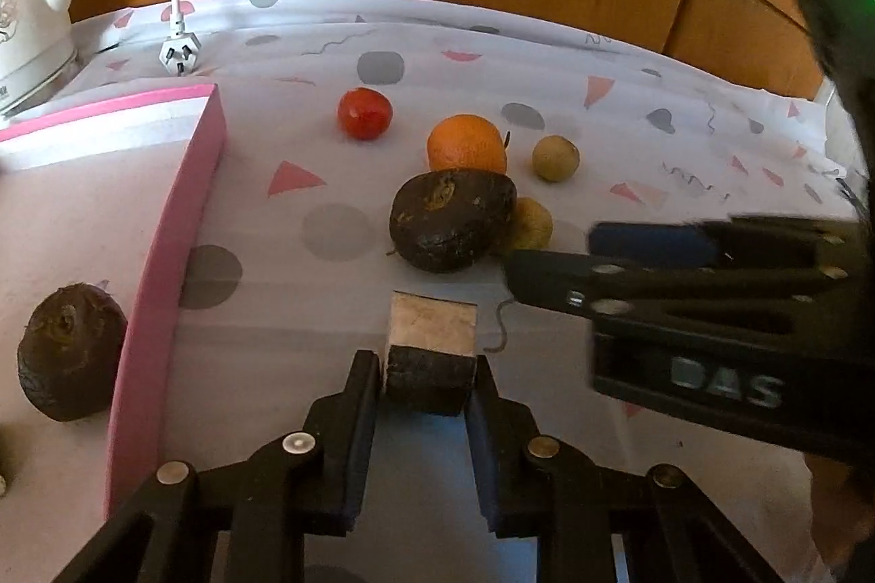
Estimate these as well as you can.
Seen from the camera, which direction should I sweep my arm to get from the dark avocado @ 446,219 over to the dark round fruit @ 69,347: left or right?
Left.
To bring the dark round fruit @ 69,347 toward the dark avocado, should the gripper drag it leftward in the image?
No.
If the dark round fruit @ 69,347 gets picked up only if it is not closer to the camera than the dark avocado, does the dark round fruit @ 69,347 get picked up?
No.
